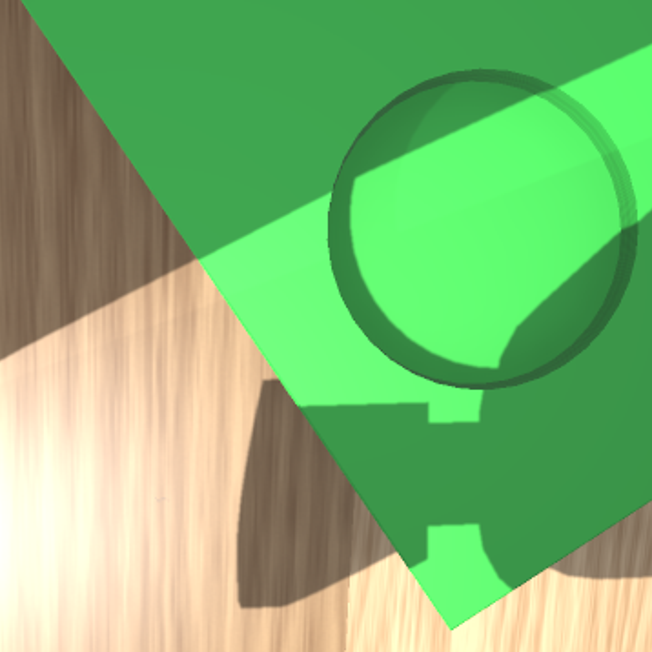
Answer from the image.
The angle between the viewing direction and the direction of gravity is 3°.
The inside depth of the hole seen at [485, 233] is 0.01 meters.
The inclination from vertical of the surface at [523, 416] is 90°.
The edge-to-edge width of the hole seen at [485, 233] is 0.05 meters.
